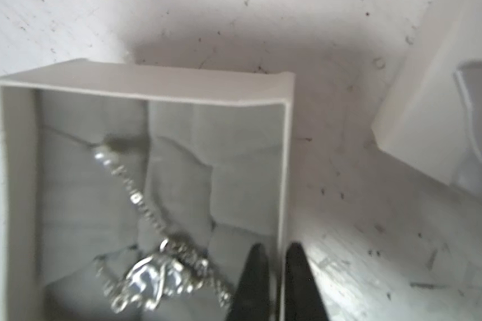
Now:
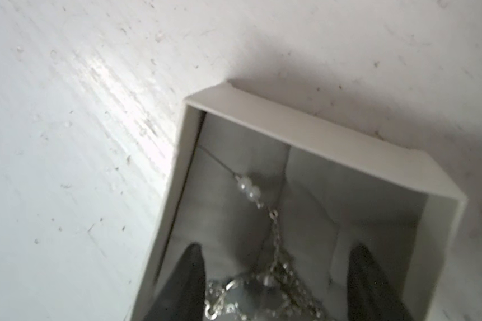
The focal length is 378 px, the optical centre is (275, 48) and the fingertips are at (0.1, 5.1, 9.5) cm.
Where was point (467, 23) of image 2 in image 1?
out of view
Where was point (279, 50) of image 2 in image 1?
[159, 12]
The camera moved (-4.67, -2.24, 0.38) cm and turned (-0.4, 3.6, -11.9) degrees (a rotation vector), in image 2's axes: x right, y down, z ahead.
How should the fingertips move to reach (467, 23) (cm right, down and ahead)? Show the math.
Match in image 1: out of view, so can't triangulate
Estimated depth ≈ 11.8 cm
Right of the camera = (x - centre x) × depth / focal length = (467 - 275) × 11.8 / 378 = 6.0 cm
Down from the camera = (y - centre y) × depth / focal length = (23 - 48) × 11.8 / 378 = -0.8 cm
From the fingertips = (right, down, depth) - fingertips = (6.0, -0.8, 11.8) - (0.1, 5.1, 9.5) = (5.9, -5.9, 2.3) cm
Between the fingers? no
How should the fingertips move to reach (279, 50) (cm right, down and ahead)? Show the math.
Match in image 1: (159, 12)
Lens distortion: small
With the camera's turn undone = (159, 12) rotated by (0.4, -3.6, 11.9) degrees = (143, -18)
Parallax in x = 143 - 279 = -136 px
Pixels from centre = 143 - 275 = -132 px
Depth = (focal length × move right - pixels from centre × move ahead) / parallax = (378 × (-4.67) - (-132) × 0.38) / (-136) = (-1765.26 - (-50.16)) / (-136) = -1715.1 / (-136) = 12.6 cm
Right of the camera = (x - centre x) × depth / focal length = (279 - 275) × 12.6 / 378 = 0.1 cm
Down from the camera = (y - centre y) × depth / focal length = (50 - 48) × 12.6 / 378 = 0.1 cm
From the fingertips = (right, down, depth) - fingertips = (0.1, 0.1, 12.6) - (0.1, 5.1, 9.5) = (0.0, -5.0, 3.1) cm
Between the fingers? no
